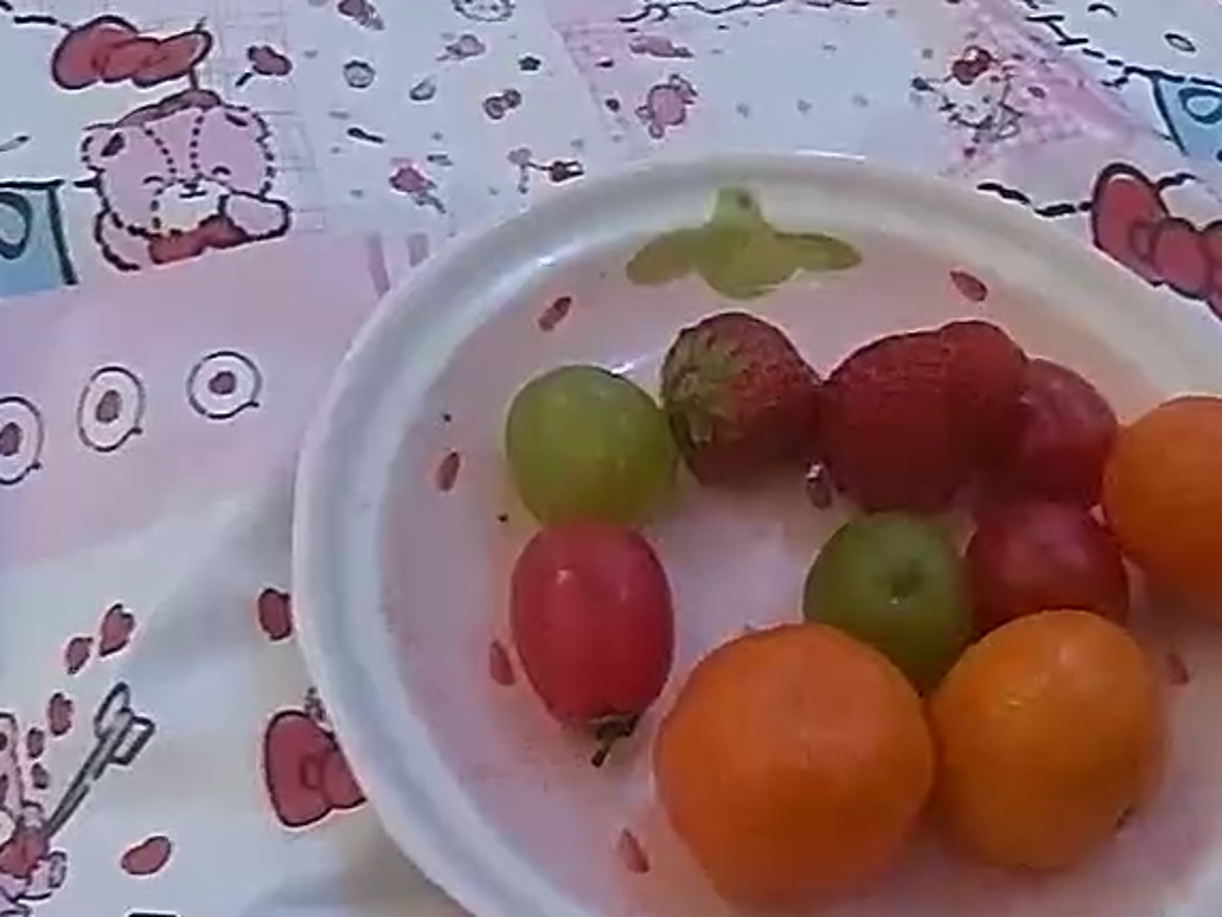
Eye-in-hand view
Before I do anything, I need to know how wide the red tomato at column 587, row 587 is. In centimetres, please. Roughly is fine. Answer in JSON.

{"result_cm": 3}

